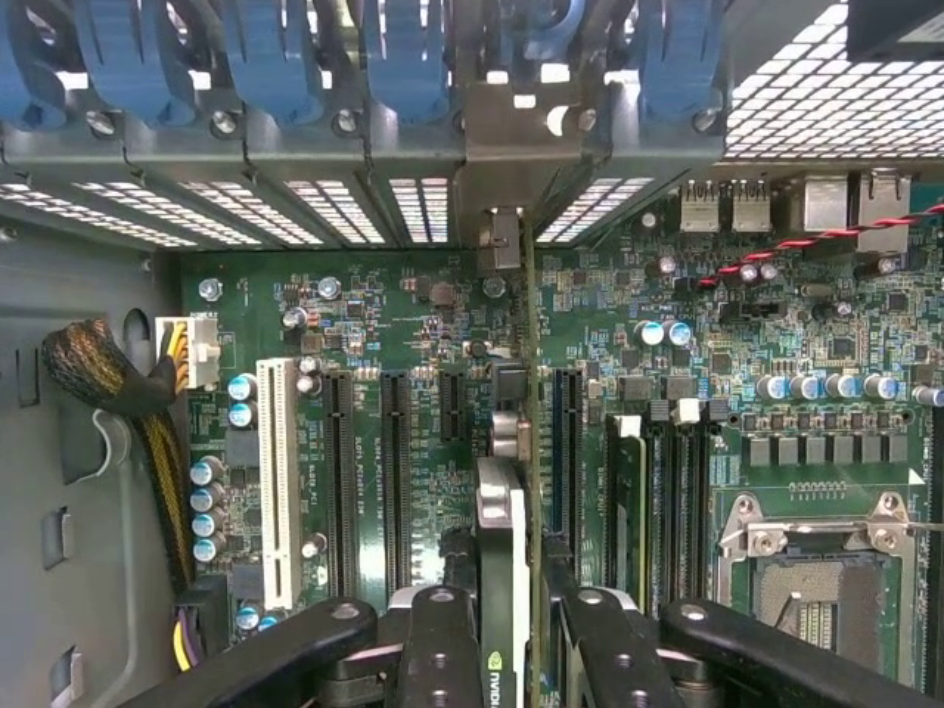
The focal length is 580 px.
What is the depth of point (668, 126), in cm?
10.0
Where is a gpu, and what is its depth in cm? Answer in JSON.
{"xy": [503, 590], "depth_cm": 13.2}
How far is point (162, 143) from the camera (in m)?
0.097
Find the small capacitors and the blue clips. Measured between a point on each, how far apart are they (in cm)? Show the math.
Small capacitors: at (241, 384), depth ≈ 20.0 cm
Blue clips: at (404, 59), depth ≈ 8.5 cm
Difference across the image ≈ 8.7 cm
Depth difference = 20.0 - 8.5 = 11.5 cm
Distance = √(difference across the image² + depth difference²) = √(8.7² + 11.5²) = 14.4 cm
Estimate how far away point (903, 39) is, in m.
0.076
